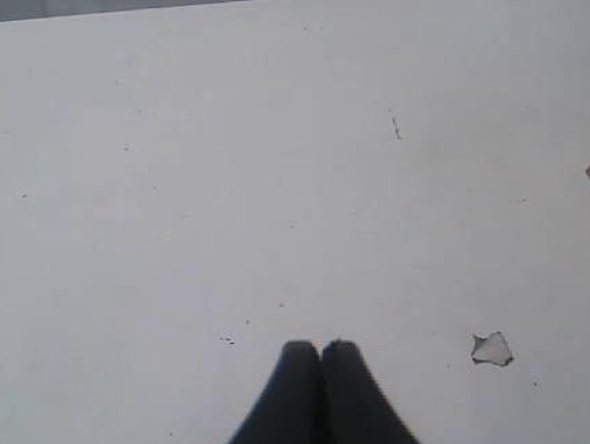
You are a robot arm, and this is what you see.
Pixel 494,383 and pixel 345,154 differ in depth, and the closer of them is pixel 494,383.
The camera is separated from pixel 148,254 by 42.2 cm.
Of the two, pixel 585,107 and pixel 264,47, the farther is pixel 264,47.
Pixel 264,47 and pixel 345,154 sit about 18.2 cm from each other.
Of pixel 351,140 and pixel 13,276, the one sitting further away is pixel 351,140.
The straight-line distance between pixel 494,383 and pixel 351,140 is 22.4 cm.
